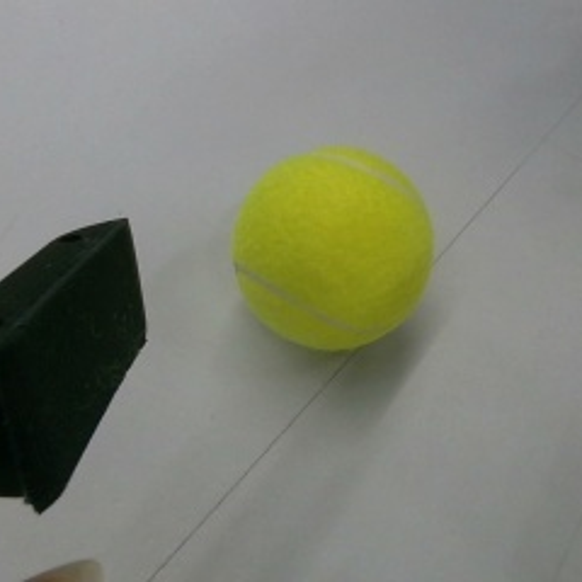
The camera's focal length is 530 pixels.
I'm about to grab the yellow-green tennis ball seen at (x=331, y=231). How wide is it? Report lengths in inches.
It's about 2.4 inches across.
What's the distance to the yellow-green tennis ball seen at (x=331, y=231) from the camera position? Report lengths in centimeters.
Maybe 14.6 centimeters.
